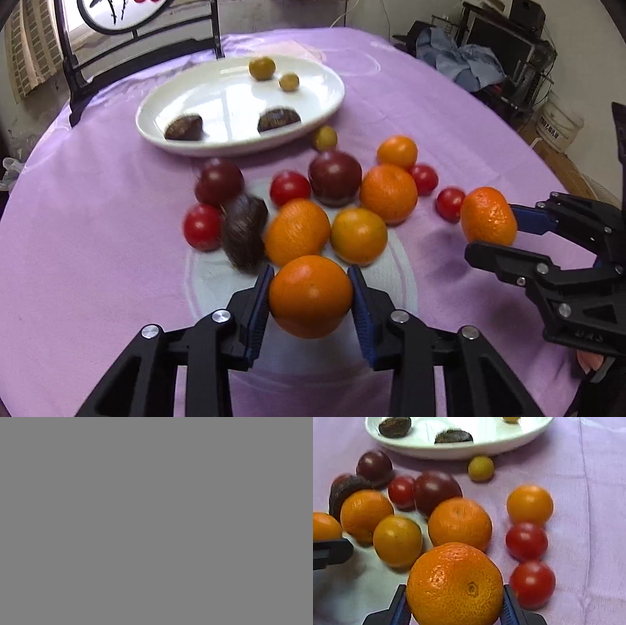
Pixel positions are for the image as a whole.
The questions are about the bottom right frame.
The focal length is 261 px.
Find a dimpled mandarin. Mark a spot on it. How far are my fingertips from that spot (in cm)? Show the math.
Where the fingertips would meet: pixel (458, 597), depth: about 12.9 cm
Dimpled mandarin: pixel (455, 591), depth: about 10.0 cm
Forward = object depth - fingertip depth = 10.0 - 12.9 = -2.9 cm
Right of the fingertips: about -0.1 cm
Down from the fingertips: about -1.1 cm
Distance = sqrt(forward^2 + right^2 + down^2) = sqrt((-2.9)^2 + (-0.1)^2 + (-1.1)^2) = 3.1 cm
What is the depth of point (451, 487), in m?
0.202
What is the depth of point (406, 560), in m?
0.179
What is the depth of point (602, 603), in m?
0.150
